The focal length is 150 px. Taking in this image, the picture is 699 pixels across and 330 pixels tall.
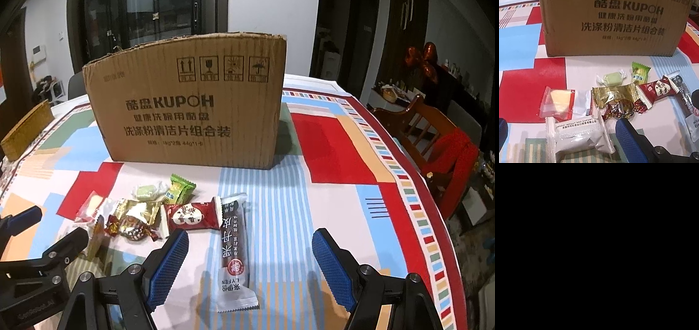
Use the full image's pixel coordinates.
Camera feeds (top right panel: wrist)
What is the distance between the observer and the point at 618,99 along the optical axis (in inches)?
6.81

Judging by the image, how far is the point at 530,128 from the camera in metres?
0.14

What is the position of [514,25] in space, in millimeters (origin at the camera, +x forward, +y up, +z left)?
(281, 128, 185)

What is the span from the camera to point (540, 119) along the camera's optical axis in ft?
0.50

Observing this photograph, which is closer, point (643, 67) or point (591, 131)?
point (591, 131)

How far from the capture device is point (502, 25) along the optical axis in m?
0.28

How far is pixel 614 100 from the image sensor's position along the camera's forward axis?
172mm

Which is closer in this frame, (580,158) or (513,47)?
(580,158)

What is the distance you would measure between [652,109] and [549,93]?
0.13m

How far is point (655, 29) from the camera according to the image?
0.674ft

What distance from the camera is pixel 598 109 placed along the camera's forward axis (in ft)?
0.49

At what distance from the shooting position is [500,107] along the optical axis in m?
0.15

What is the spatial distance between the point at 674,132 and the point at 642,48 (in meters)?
0.13

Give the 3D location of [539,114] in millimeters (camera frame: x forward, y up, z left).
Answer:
(152, -37, 65)

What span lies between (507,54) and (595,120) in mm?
188

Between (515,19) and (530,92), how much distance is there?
0.25 meters

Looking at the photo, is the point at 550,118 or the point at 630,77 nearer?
the point at 550,118
